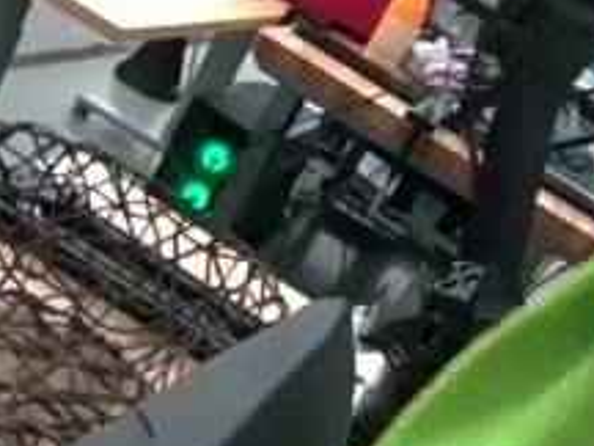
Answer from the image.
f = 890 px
How much more distant than the spot at (303, 433) is the spot at (526, 119)?
573 mm
How far apart are the spot at (526, 119) and the spot at (188, 315) in real space, point to point?
312 mm
Report the depth value at the spot at (331, 56).
1891 mm
Calculate the distance from the spot at (290, 81) to the spot at (331, 56).
133 mm
depth of the spot at (350, 359)
105 mm
